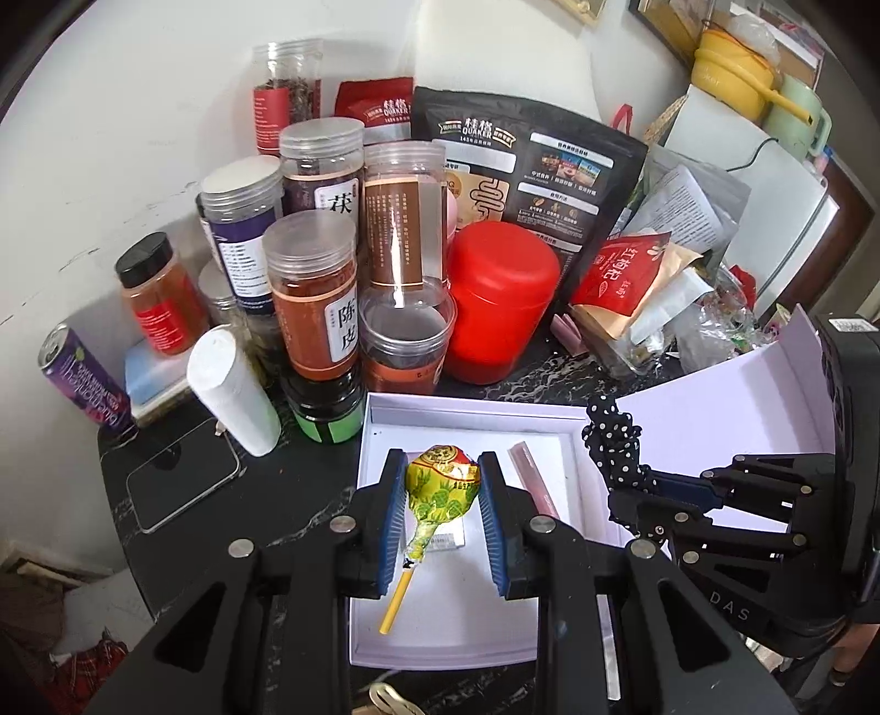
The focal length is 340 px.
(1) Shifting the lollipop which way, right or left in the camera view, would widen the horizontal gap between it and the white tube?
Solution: Right.
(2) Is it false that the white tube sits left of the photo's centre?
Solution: No.
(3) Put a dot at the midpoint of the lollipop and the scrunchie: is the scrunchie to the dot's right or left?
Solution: Right.
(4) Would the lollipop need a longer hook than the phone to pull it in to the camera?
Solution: No.
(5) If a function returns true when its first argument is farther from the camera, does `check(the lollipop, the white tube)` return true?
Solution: No.
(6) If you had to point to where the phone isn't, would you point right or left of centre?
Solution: Right.
